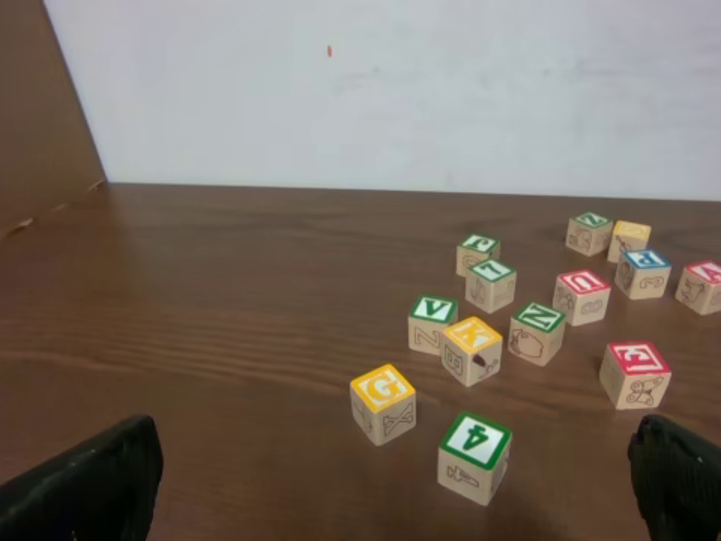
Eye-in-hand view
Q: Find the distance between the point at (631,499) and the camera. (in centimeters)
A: 24.7 centimeters
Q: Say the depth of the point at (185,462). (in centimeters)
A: 29.2 centimeters
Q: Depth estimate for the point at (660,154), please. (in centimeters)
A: 53.3 centimeters
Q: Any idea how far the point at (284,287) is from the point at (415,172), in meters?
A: 0.255 meters
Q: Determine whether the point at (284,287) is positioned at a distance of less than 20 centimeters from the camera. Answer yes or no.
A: no
